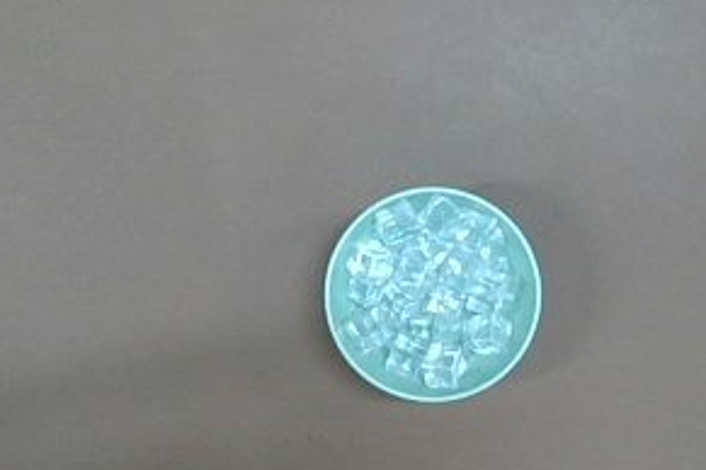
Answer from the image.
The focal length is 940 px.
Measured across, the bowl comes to 13.5 centimetres.
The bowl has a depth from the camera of 59.6 centimetres.
